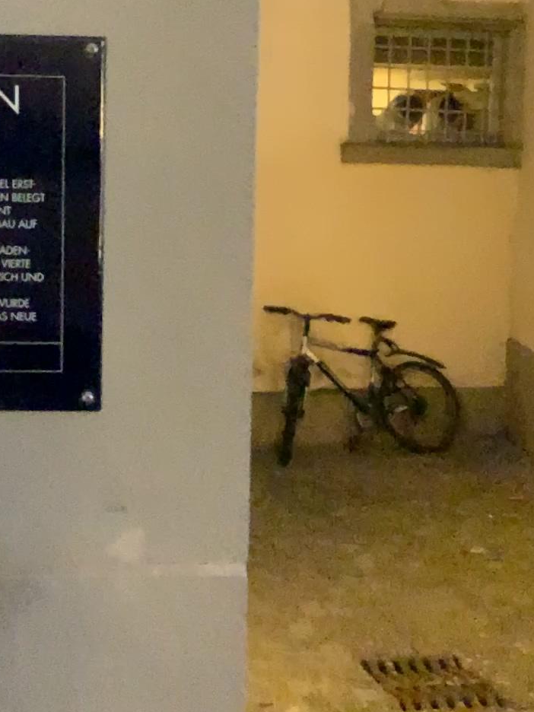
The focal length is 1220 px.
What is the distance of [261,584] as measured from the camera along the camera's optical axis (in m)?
5.05

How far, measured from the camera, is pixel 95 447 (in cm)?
92

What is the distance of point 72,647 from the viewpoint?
3.07 ft

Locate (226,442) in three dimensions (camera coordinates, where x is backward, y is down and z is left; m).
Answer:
(-0.91, 0.06, 0.03)

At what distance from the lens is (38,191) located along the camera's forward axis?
88 cm

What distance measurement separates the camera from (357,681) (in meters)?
4.05

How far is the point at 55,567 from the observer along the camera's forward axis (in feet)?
3.04

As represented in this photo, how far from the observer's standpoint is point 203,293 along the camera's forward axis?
35.8 inches

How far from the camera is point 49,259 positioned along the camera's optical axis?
2.92 feet

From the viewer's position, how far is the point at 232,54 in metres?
0.89
